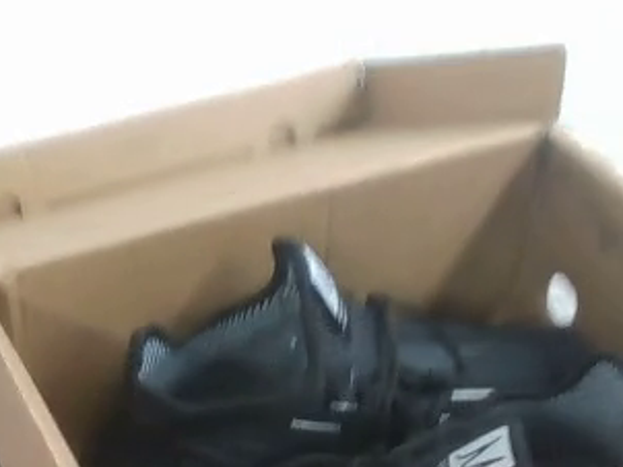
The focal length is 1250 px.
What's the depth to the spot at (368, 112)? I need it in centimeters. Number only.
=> 87
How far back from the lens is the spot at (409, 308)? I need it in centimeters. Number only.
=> 69
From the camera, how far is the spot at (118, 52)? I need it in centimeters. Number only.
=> 75
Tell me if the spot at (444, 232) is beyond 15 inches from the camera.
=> Yep
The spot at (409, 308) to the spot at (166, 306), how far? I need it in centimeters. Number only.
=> 15
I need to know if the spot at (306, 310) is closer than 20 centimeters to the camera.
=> Nope
